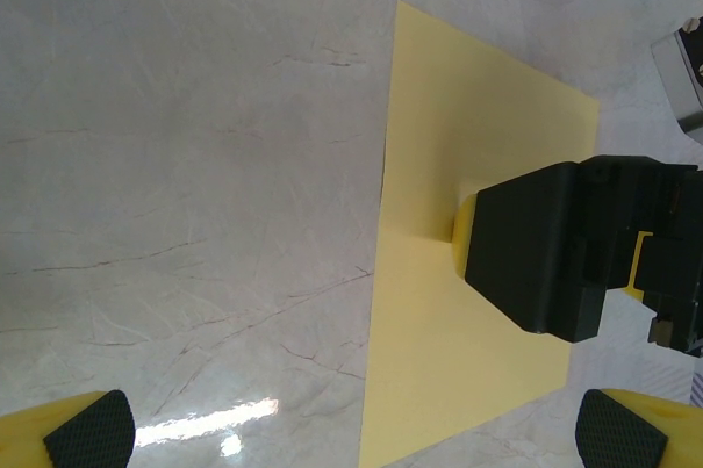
end effector approach offset of the sheet at pixel x=431, y=299: 11.1 cm.
the sheet at pixel x=431, y=299 horizontal offset from tool tip: Right by 3.8 cm.
